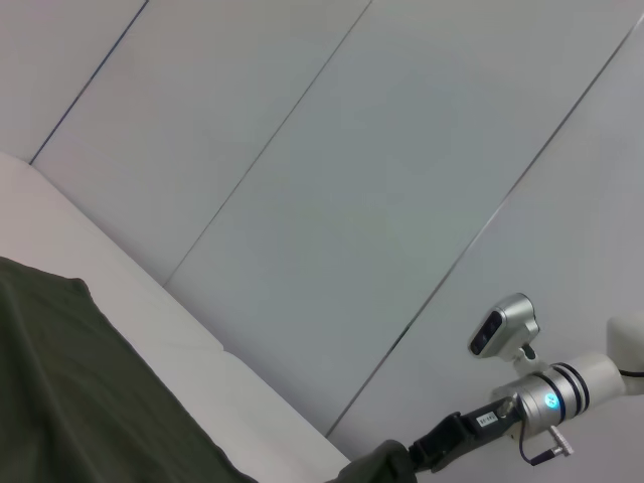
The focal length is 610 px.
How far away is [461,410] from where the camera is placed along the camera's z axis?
2.839 ft

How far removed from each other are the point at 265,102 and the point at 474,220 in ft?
1.347

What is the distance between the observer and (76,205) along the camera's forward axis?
113.6 centimetres

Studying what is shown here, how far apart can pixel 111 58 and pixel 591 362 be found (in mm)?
965

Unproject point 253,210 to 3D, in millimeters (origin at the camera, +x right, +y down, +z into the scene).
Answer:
(-105, -59, 1027)

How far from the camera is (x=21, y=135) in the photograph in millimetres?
1128

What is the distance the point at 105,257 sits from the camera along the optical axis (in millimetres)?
964

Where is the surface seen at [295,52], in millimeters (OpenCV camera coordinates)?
(-34, -330, 1051)

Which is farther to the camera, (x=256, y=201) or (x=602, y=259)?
(x=256, y=201)

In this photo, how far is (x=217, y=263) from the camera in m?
1.031

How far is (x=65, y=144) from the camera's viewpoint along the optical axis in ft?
3.813

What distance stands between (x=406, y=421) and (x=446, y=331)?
0.141 metres

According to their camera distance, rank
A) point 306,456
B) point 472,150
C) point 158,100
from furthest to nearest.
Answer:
point 158,100 > point 472,150 > point 306,456

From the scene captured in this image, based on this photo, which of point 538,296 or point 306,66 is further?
point 306,66

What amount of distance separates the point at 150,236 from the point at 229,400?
41.9 centimetres

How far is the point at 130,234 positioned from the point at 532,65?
0.720 meters

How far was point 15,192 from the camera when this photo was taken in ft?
3.111

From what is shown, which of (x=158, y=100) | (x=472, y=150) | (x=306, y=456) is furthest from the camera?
(x=158, y=100)

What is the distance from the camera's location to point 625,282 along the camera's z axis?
83.3 centimetres

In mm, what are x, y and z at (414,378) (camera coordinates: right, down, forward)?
(143, 194, 894)

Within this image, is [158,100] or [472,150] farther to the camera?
[158,100]

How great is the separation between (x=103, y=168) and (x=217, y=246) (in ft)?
0.926

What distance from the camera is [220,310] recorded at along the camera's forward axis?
101.2cm
